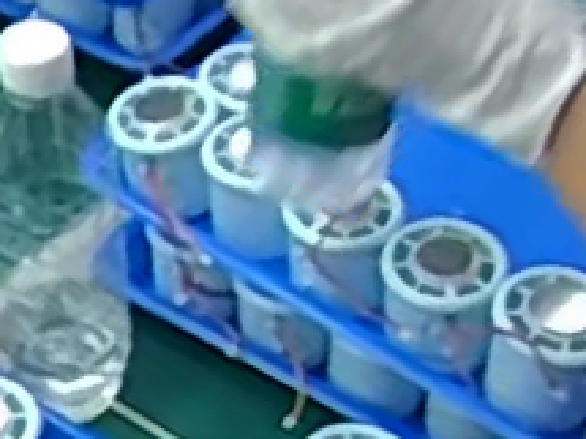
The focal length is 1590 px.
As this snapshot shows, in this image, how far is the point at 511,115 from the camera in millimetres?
614

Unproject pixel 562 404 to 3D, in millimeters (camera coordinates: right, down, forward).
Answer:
(118, 82, 718)

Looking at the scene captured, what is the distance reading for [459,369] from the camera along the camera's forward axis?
0.741 metres

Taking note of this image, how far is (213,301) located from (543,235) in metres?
0.186

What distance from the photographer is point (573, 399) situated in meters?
0.711

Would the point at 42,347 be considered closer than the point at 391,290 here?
No

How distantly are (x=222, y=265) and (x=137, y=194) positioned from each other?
0.062 meters

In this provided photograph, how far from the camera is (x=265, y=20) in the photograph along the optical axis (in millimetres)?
639

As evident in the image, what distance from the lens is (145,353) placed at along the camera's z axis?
826 millimetres

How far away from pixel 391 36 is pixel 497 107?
2.00 inches

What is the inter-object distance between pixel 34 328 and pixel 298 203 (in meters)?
0.172

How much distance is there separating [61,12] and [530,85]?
45.1 centimetres

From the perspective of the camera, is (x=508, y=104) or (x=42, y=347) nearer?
(x=508, y=104)

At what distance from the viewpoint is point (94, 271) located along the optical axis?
82.9 centimetres

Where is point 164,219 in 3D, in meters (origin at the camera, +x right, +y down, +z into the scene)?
(-0.066, 0.000, 0.816)

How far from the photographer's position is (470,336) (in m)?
0.730

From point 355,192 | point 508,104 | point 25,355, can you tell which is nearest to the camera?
point 508,104

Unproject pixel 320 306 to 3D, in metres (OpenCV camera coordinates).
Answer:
(0.013, 0.042, 0.765)

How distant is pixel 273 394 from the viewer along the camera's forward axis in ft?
2.636

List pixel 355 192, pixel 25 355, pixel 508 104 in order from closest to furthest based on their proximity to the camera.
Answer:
pixel 508 104 < pixel 355 192 < pixel 25 355

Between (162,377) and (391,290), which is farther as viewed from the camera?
(162,377)

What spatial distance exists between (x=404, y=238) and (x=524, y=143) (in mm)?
134

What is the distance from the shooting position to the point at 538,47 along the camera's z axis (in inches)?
23.50
